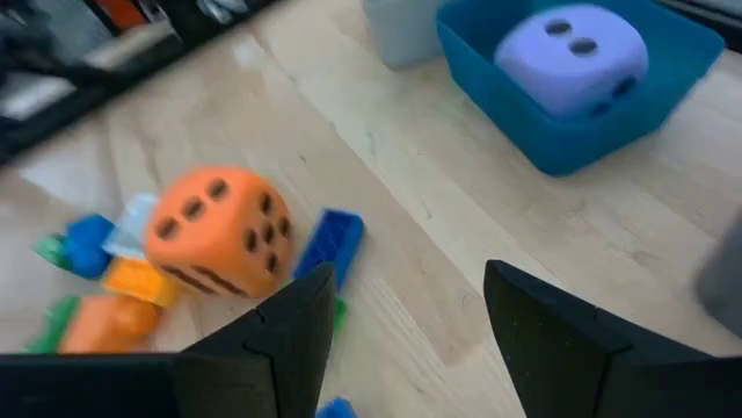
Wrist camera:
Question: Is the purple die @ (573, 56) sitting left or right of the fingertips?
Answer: right

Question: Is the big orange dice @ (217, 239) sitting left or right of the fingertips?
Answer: left

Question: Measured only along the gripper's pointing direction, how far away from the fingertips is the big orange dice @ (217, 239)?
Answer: 12.6 centimetres

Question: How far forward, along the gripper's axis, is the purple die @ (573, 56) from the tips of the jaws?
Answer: 16.7 centimetres

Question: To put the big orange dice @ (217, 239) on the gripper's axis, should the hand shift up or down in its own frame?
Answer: down

